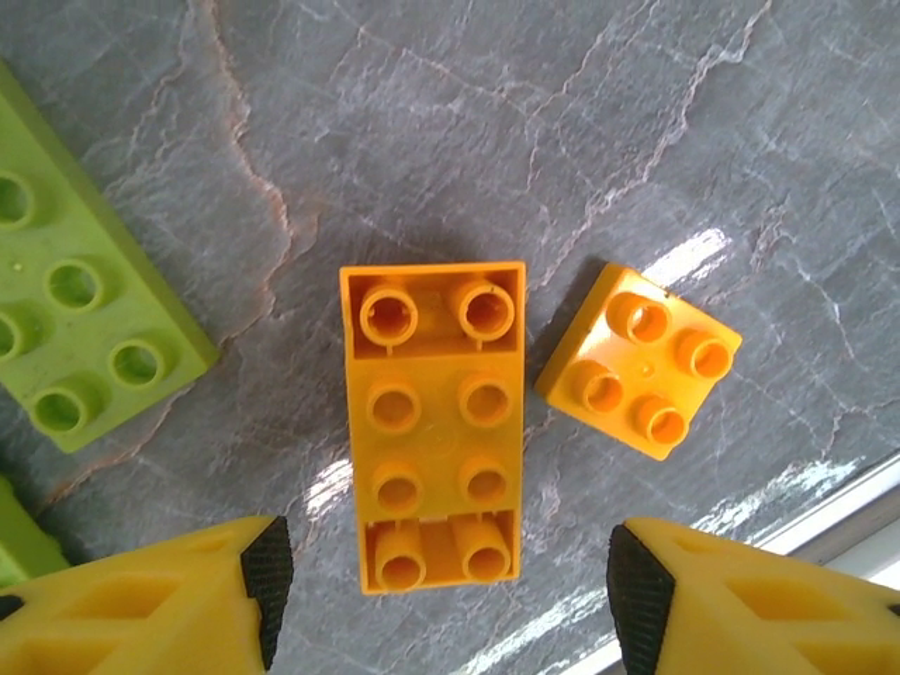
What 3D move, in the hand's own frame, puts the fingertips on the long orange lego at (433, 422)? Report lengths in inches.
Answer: Left: 0.1 inches, up: 0.6 inches, forward: 0.5 inches
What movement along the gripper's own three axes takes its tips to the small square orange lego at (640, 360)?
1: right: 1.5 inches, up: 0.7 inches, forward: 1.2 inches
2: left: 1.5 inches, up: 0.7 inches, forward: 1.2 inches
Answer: 1: right: 1.5 inches, up: 0.7 inches, forward: 1.2 inches
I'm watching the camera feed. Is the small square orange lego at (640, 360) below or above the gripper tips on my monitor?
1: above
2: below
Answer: 1: above
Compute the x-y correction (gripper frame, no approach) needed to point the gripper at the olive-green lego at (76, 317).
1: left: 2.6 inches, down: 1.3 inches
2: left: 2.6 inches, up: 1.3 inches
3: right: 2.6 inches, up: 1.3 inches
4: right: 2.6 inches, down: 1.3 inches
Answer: 2: left: 2.6 inches, up: 1.3 inches
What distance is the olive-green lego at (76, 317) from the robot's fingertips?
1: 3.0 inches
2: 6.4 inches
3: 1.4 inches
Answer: 1: 3.0 inches
